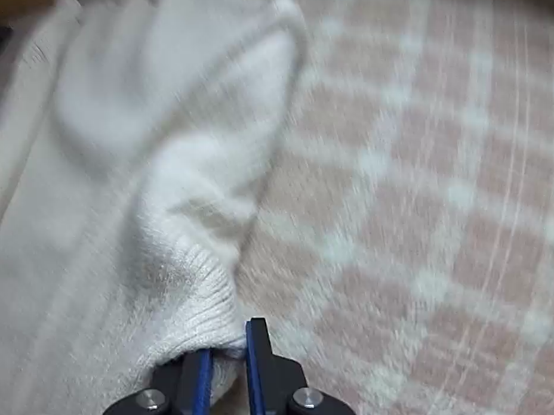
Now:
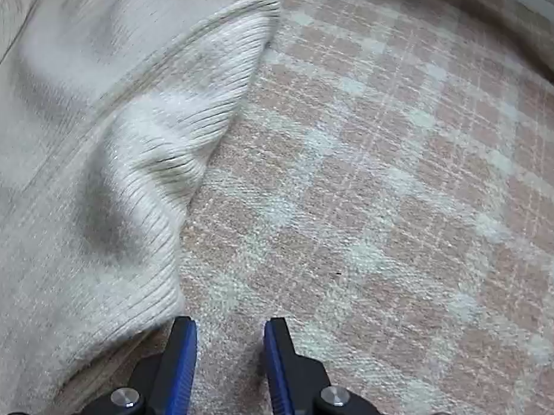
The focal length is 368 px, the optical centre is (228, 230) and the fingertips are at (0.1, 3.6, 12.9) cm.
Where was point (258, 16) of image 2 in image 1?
[279, 37]
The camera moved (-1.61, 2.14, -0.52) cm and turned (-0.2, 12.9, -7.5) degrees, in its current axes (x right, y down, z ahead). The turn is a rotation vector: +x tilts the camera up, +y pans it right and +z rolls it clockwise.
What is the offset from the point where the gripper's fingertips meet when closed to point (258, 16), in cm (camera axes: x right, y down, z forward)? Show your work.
In image 1: (279, 37)
Lens distortion: too large to triangulate
Depth ≈ 17.8 cm
Right of the camera ≈ 1.6 cm
Down from the camera ≈ -11.8 cm
From the fingertips = (right, down, depth) - fingertips = (1.6, -11.8, 17.8) - (0.1, 3.6, 12.9) = (1.5, -15.4, 4.9) cm
Between the fingers? no
